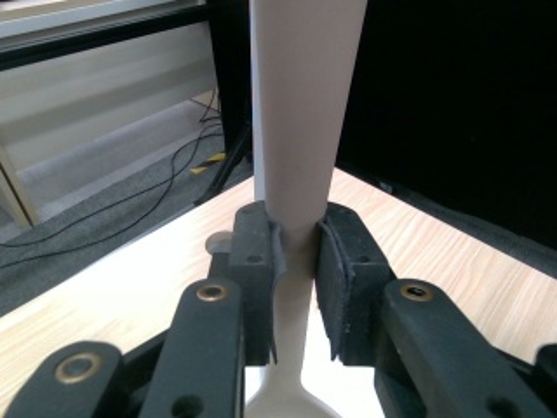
Depth of pixel [197, 168] from the viewer? Answer: Depth: 1.84 m.
Depth of pixel [335, 119] from the viewer? Answer: Depth: 0.08 m.
Depth of pixel [463, 263] from the viewer? Answer: Depth: 0.49 m.
